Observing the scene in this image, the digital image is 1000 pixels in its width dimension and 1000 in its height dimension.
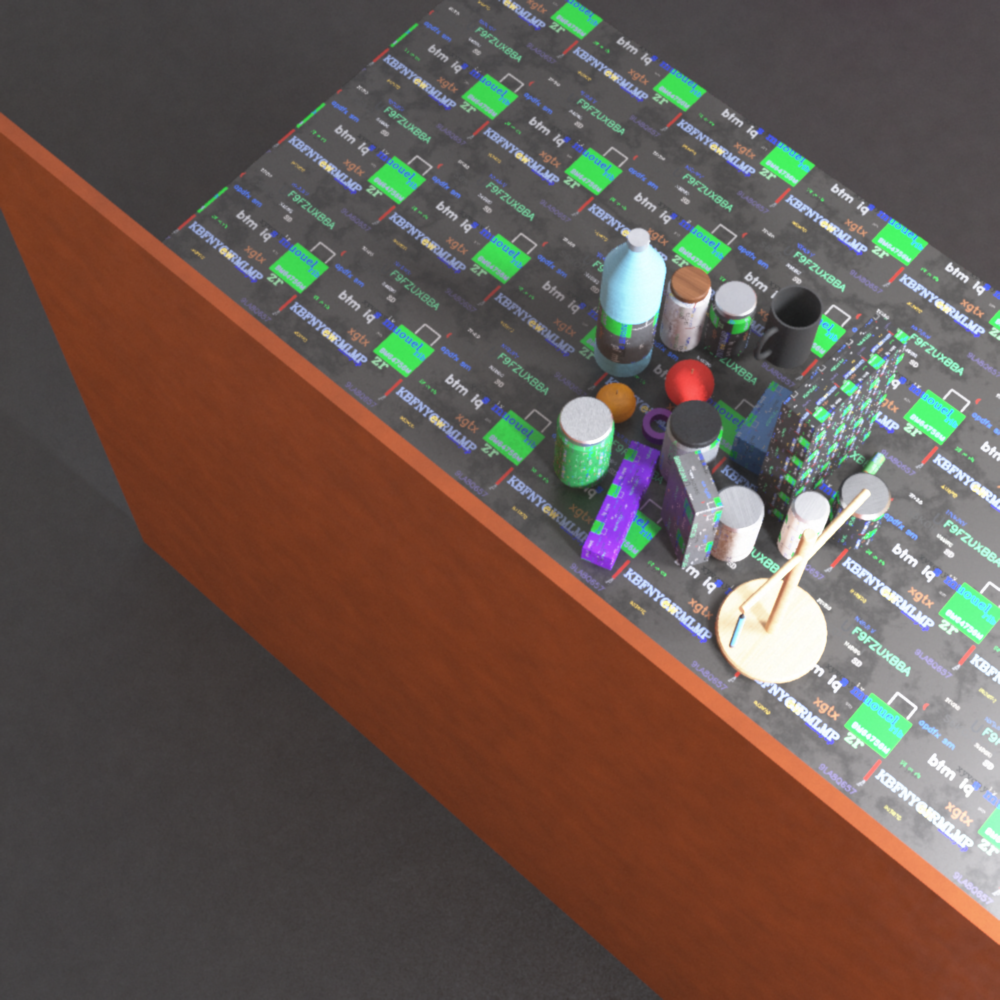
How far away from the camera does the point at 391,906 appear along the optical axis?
3114 mm

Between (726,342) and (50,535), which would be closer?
(726,342)

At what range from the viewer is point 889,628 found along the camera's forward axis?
2.485m

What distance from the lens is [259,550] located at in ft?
9.103

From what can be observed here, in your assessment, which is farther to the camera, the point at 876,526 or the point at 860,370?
the point at 876,526

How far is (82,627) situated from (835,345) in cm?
154.4

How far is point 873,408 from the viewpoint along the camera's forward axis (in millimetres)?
2490

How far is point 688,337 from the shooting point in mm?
2636

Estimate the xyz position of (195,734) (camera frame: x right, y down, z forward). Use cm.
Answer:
(-56.7, 43.6, 324.8)

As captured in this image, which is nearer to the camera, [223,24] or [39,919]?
[39,919]

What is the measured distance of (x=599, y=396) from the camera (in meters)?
2.593

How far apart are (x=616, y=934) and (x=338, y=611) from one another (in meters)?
0.757

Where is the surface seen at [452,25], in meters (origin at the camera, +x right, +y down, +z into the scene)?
(-0.080, -0.802, 2.949)

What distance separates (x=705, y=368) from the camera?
2.597 meters

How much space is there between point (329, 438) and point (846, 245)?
1.059 metres

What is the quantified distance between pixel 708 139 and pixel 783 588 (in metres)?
0.883

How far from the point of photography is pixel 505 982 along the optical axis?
10.036 feet
